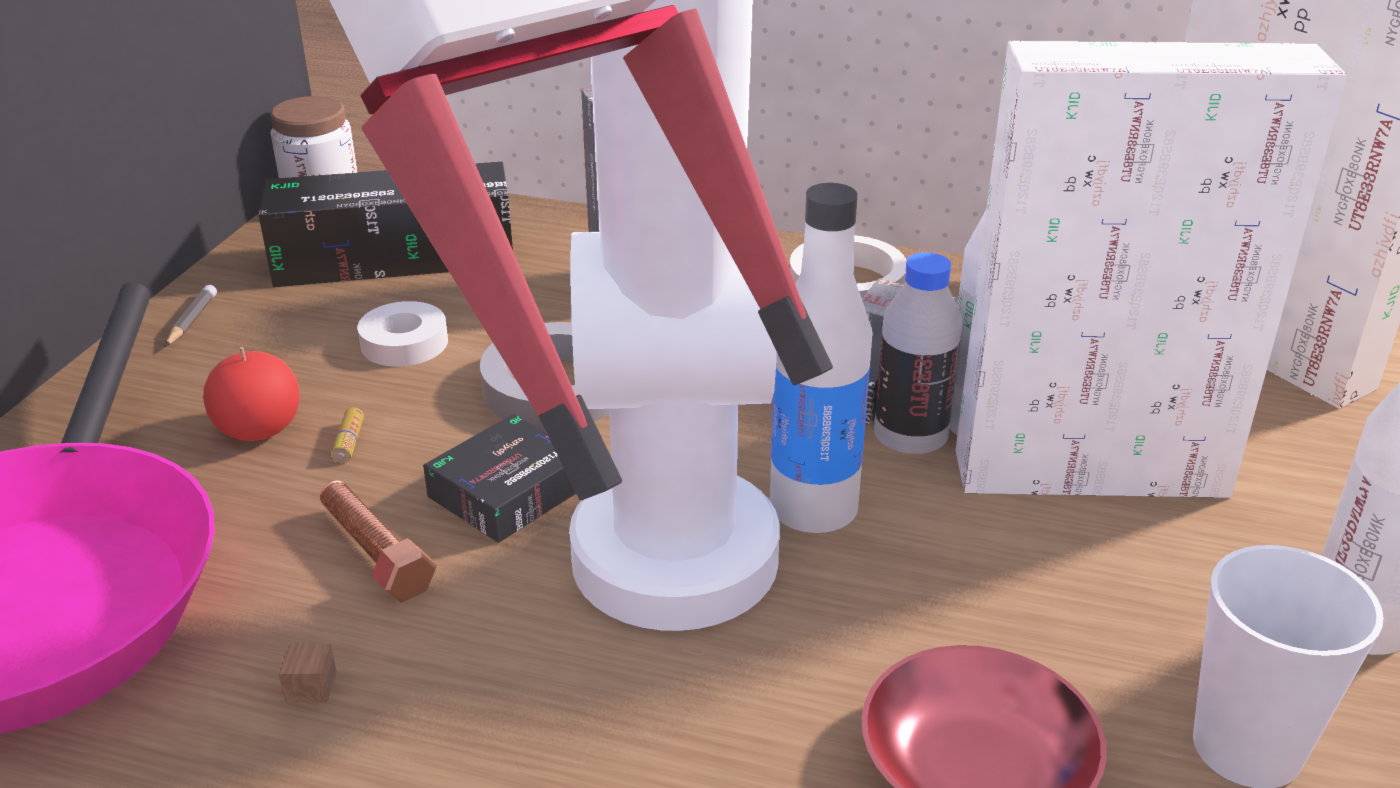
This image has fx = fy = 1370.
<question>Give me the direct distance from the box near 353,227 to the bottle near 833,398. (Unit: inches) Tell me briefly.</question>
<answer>Around 20.1 inches, point to point.</answer>
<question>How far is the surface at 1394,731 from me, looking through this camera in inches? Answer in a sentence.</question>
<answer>It's roughly 30.0 inches from the lens.</answer>
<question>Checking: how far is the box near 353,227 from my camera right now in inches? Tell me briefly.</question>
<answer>45.6 inches.</answer>
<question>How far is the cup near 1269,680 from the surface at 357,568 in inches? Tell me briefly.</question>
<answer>Roughly 21.2 inches.</answer>
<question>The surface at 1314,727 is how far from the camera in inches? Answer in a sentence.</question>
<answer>I'd say 27.5 inches.</answer>
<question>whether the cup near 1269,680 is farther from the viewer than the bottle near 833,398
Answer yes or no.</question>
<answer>no</answer>
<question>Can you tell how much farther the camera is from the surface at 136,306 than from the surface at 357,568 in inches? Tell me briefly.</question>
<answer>Around 5.6 inches, I think.</answer>
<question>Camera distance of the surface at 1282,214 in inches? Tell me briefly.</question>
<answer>Roughly 32.1 inches.</answer>
